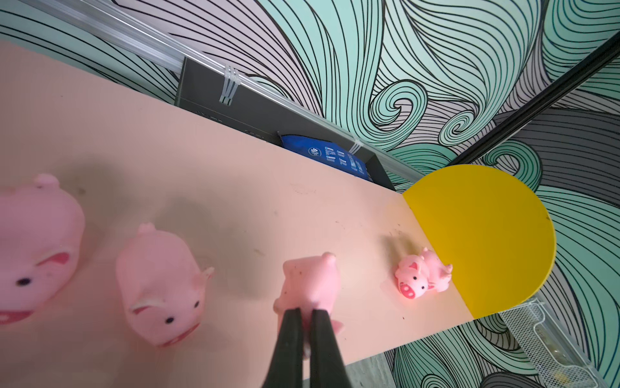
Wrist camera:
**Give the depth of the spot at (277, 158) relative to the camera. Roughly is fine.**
24 cm.

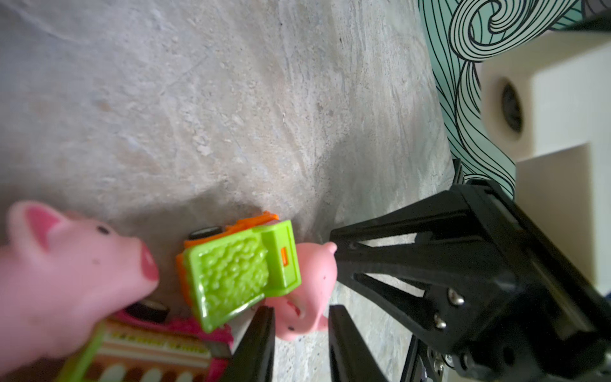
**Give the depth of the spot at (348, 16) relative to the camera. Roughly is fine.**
19 cm.

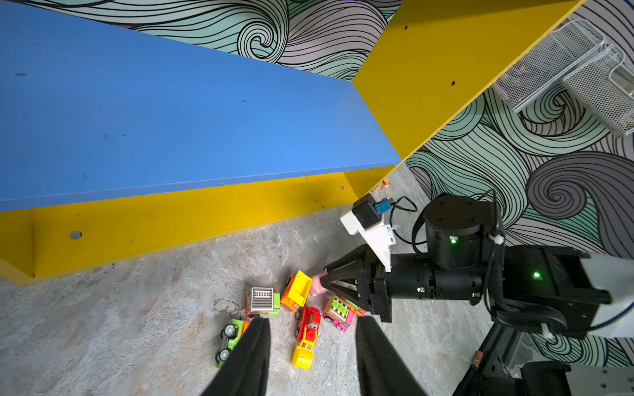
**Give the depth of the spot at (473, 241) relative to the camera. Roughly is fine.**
23 cm.

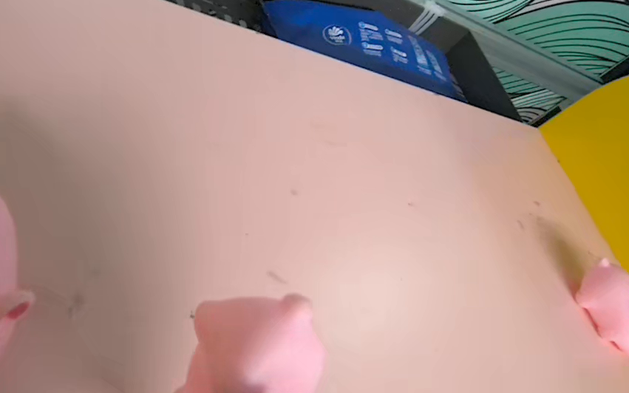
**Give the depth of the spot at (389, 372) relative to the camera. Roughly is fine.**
20 cm.

